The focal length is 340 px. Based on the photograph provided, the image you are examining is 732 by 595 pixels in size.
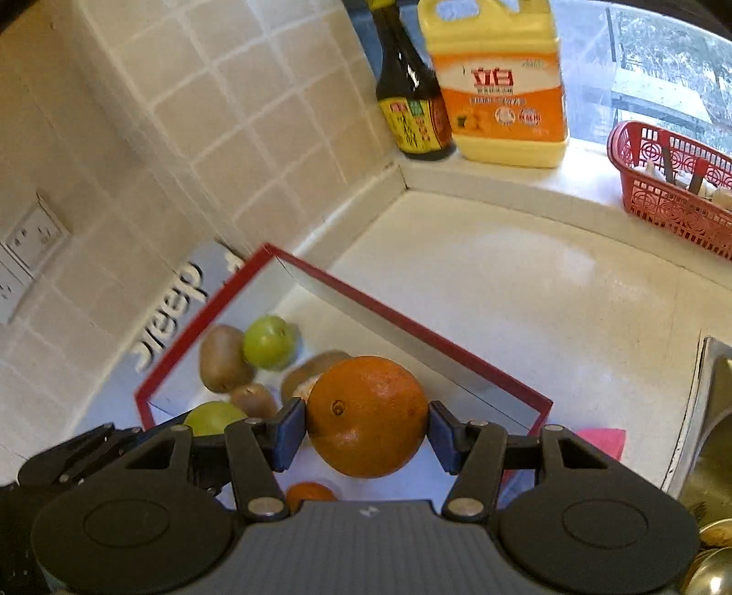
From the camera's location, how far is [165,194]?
416mm

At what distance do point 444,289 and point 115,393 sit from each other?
0.480 m

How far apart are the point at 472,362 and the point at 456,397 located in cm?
6.1

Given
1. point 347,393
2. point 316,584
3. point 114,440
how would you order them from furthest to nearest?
point 114,440 → point 347,393 → point 316,584

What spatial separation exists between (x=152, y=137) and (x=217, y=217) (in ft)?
0.387

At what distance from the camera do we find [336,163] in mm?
384

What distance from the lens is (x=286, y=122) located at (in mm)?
317

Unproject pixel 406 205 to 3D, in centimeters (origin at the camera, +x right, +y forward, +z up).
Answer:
(5.3, 44.5, 16.1)

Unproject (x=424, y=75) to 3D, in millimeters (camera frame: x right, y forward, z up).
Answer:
(67, 318, 287)

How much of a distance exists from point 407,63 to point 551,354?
351mm

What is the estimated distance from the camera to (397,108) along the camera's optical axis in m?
0.357

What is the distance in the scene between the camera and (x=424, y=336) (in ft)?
0.726

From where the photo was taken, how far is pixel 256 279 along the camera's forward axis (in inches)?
13.71

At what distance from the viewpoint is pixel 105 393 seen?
0.414 m

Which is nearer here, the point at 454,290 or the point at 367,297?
the point at 367,297

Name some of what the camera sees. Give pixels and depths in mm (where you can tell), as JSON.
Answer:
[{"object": "steel sink", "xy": [714, 440]}, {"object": "box", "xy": [403, 323], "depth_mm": 232}]

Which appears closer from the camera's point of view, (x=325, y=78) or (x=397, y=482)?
(x=397, y=482)

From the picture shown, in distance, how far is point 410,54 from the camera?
0.307 metres
